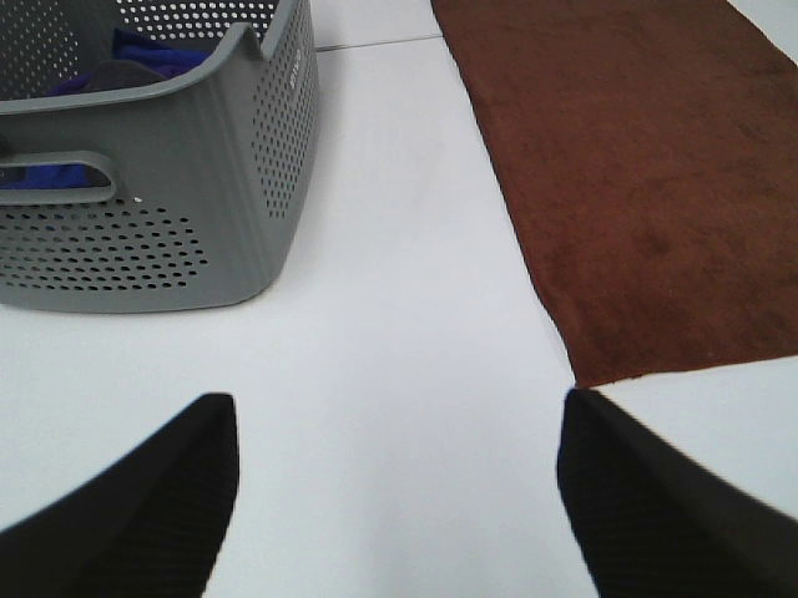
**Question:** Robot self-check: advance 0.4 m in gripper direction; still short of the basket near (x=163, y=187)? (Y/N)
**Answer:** N.

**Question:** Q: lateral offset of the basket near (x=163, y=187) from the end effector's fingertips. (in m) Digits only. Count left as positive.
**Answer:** +0.125

